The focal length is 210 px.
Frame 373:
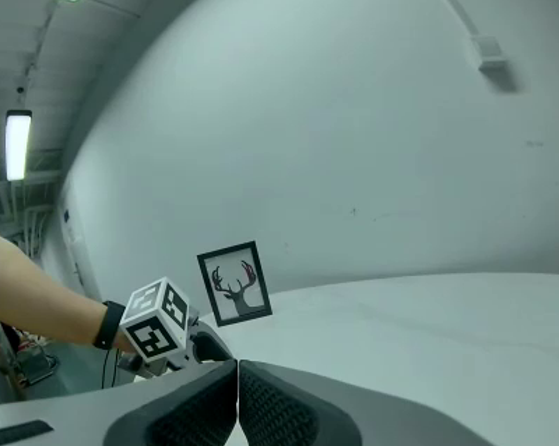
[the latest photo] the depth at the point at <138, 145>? 106.1 cm
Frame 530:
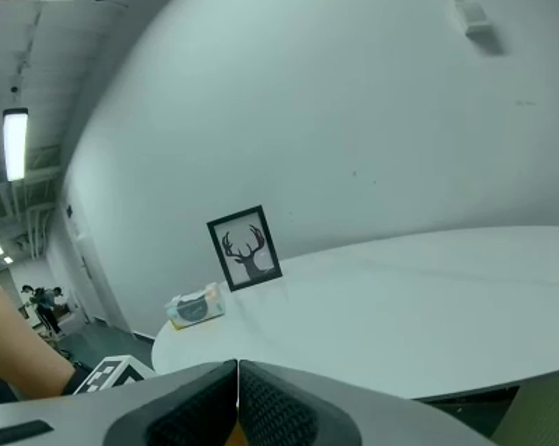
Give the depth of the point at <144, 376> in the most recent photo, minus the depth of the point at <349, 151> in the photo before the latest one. -49.1 cm
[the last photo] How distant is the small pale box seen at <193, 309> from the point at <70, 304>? 520.8 cm
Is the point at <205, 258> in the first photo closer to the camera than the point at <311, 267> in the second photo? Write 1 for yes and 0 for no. 1
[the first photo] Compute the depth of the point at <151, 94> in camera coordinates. 97.0 cm
